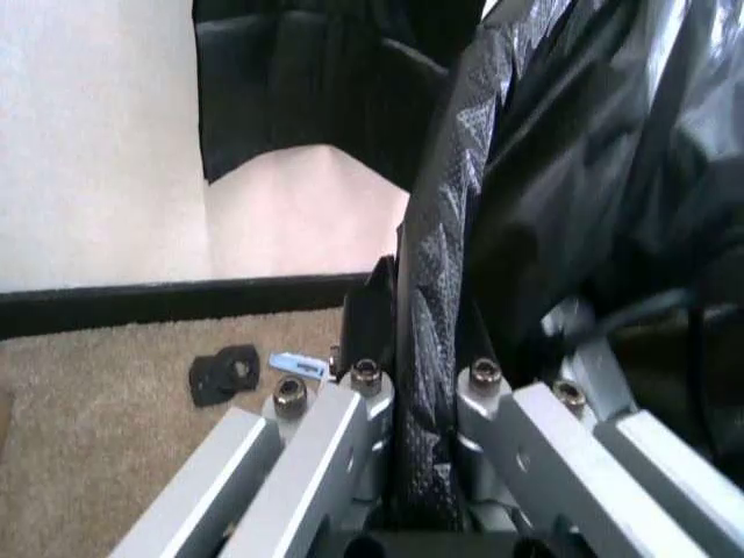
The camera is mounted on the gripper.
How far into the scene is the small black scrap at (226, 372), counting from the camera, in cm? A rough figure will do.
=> 51 centimetres
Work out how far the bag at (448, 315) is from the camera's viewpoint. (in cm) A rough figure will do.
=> 9 centimetres
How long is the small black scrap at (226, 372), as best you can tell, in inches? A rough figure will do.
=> 4 inches
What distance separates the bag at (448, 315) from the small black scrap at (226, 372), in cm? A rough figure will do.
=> 47 centimetres
